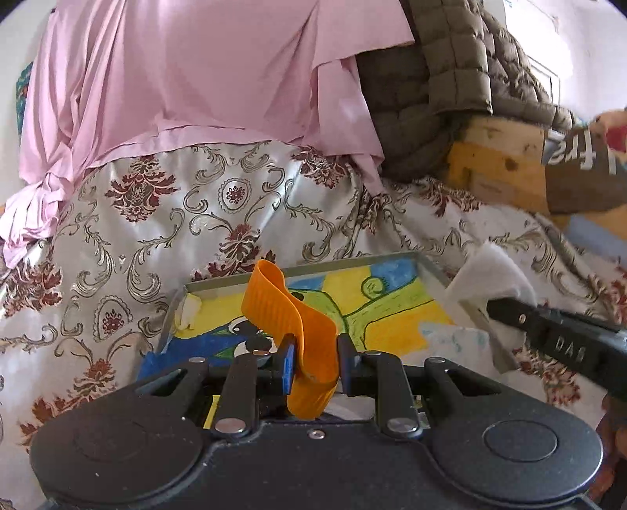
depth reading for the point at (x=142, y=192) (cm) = 44.6
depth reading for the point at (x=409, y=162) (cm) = 58.7
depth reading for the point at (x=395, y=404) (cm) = 6.7
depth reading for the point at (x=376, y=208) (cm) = 53.3
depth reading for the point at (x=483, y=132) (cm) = 47.9
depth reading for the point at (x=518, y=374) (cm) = 19.4
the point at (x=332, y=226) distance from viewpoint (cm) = 47.0
